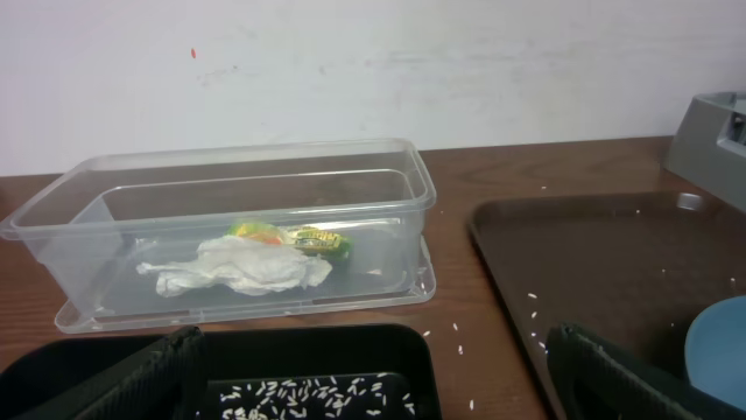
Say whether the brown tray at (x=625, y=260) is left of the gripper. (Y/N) N
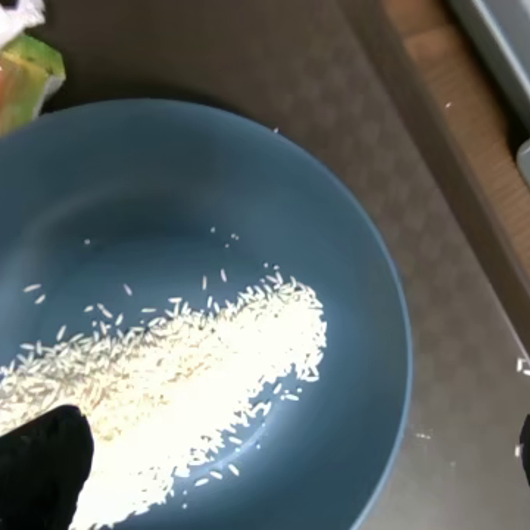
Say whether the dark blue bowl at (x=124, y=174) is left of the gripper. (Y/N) Y
